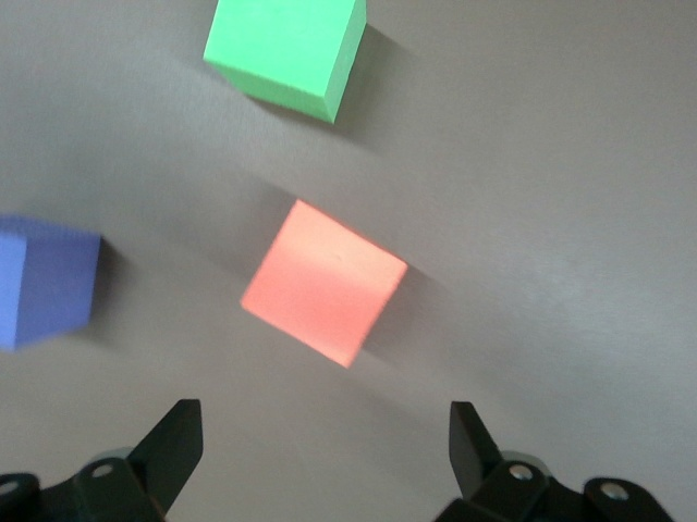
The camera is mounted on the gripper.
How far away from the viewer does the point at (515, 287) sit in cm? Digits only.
26.2
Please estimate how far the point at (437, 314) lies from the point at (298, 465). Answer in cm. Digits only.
13.8
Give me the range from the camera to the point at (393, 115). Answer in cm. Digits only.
25.1
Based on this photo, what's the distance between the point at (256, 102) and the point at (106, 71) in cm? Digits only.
9.4
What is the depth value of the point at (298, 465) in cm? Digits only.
28.2
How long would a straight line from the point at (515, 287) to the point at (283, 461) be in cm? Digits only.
19.0
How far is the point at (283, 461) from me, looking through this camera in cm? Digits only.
28.2
